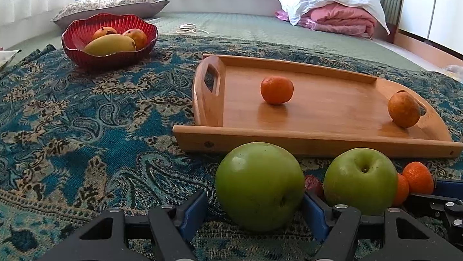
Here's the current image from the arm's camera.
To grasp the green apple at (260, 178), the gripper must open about 5.2 cm.
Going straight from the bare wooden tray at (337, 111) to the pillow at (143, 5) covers 125.2 cm.
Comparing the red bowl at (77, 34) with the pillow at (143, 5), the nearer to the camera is the red bowl.
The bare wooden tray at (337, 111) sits 31.1 cm from the camera.
